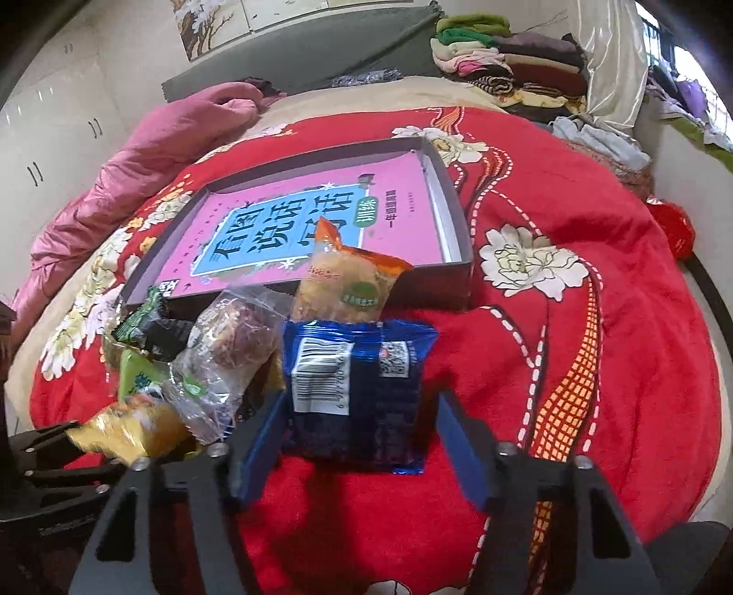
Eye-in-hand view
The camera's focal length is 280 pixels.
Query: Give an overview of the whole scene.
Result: A gripper is reaching over a bed in a room with pale cupboards on the left. Several wrapped packets lie in front of a shallow box with a pink and blue panel bearing Chinese text. Folded clothes are stacked at the back, and a pink quilt is bunched up on the left.
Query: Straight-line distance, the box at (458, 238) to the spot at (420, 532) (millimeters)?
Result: ~163 mm
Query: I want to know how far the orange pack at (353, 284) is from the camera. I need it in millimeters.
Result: ~121 mm
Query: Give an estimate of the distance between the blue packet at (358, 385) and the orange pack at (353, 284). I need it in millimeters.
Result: ~44 mm
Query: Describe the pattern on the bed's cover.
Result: It has large cream-white flowers along with dashed white lines and yellow patterned bands.
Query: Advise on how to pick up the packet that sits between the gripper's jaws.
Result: Grip its sides gently to avoid crushing the contents.
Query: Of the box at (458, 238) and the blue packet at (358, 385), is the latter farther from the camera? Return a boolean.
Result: false
